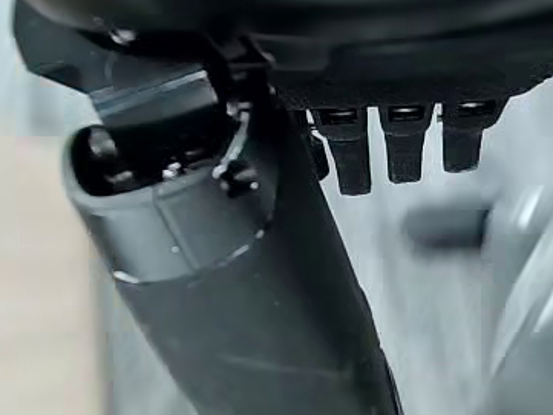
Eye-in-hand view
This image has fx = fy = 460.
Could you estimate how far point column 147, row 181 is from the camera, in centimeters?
7 centimeters

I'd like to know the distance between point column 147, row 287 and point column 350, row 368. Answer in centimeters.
4 centimeters

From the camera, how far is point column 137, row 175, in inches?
3 inches

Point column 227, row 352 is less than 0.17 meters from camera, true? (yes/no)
yes

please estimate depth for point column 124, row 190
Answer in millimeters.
67 millimeters

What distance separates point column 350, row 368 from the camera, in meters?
0.09 meters

